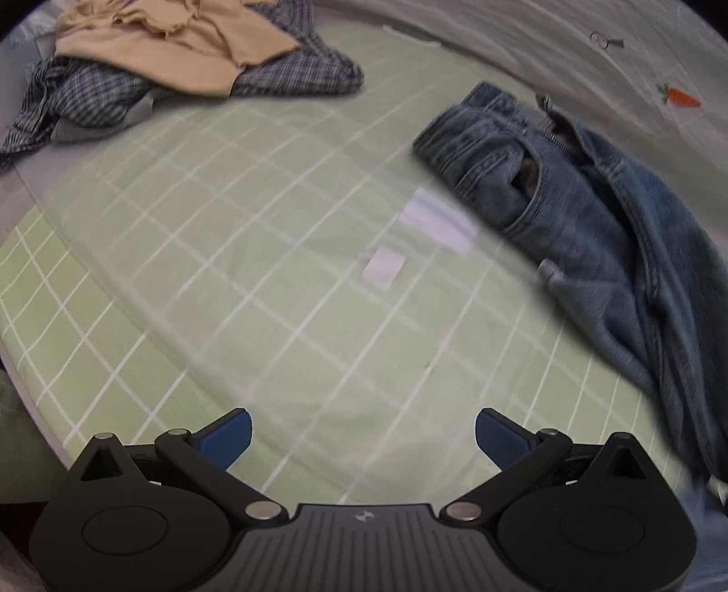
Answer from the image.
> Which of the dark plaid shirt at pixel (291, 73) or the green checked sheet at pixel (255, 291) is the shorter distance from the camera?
I'd say the green checked sheet.
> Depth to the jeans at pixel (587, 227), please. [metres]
Somewhere near 0.219 m.
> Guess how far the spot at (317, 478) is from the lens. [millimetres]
168 mm or so.
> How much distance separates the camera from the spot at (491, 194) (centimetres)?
Approximately 22.5 cm.
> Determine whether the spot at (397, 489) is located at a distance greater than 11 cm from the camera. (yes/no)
yes
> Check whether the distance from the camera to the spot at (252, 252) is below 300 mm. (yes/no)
yes
